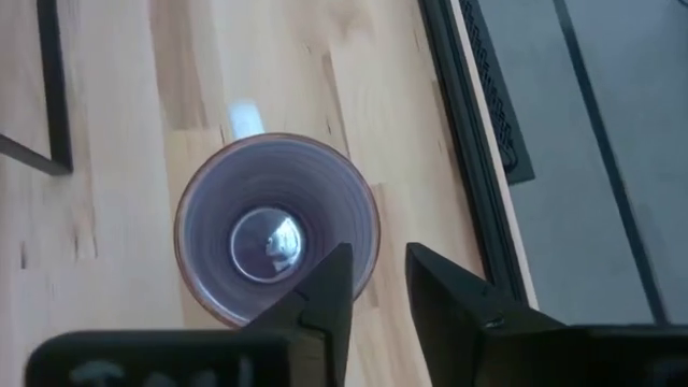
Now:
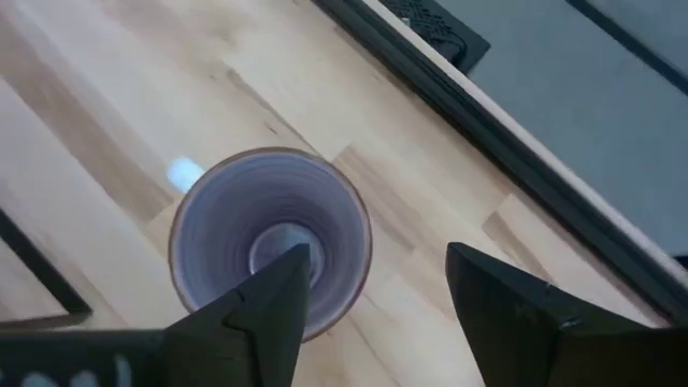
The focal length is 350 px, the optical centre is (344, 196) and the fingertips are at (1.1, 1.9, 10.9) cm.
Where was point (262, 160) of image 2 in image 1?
[316, 154]
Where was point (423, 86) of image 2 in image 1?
[472, 174]
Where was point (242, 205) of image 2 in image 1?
[270, 177]
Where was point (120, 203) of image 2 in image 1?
[163, 102]
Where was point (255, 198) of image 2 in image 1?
[284, 178]
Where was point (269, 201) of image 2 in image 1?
[292, 187]
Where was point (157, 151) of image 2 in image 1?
[225, 82]
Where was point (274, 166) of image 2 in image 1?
[320, 164]
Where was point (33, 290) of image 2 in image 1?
[35, 117]
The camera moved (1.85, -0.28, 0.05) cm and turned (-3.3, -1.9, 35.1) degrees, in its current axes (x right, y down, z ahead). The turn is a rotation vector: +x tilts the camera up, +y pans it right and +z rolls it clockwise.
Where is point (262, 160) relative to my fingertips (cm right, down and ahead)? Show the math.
In image 1: (316, 154)
Lens distortion: small
Corrected for the turn = (316, 154) rotated by (3.3, 1.9, -35.1) degrees = (302, 155)
Parallax in x = 302 − 262 = 40 px
Pixels from centre = 302 − 344 = -42 px
Depth = (focal length × move right − pixels from centre × move ahead) ÷ parallax = (350 × 1.85 − (-42) × 0.05) ÷ 40 = (647.5 − (-2.1)) ÷ 40 = 649.6 ÷ 40 = 16.2 cm
Right of the camera = (x − centre x) × depth ÷ focal length = (262 − 344) × 16.2 ÷ 350 = -3.8 cm
Down from the camera = (y − centre y) × depth ÷ focal length = (160 − 196) × 16.2 ÷ 350 = -1.7 cm
Offset = (right, down, depth) − fingertips = (-3.8, -1.7, 16.2) − (1.1, 1.9, 10.9) = (-4.9, -3.6, 5.3) cm
Would closing now pinch that exact spot? no
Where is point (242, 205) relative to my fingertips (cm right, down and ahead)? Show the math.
In image 1: (270, 177)
Lens distortion: small
Corrected for the turn = (270, 177) rotated by (3.3, 1.9, -35.1) degrees = (278, 201)
Parallax in x = 278 − 242 = 36 px
Pixels from centre = 278 − 344 = -66 px
Depth = (focal length × move right − pixels from centre × move ahead) ÷ parallax = (350 × 1.85 − (-66) × 0.05) ÷ 36 = (647.5 − (-3.3)) ÷ 36 = 650.8 ÷ 36 = 18.1 cm
Right of the camera = (x − centre x) × depth ÷ focal length = (242 − 344) × 18.1 ÷ 350 = -5.3 cm
Down from the camera = (y − centre y) × depth ÷ focal length = (205 − 196) × 18.1 ÷ 350 = 0.5 cm
Offset = (right, down, depth) − fingertips = (-5.3, 0.5, 18.1) − (1.1, 1.9, 10.9) = (-6.4, -1.4, 7.2) cm
Would closing now pinch that exact spot? no
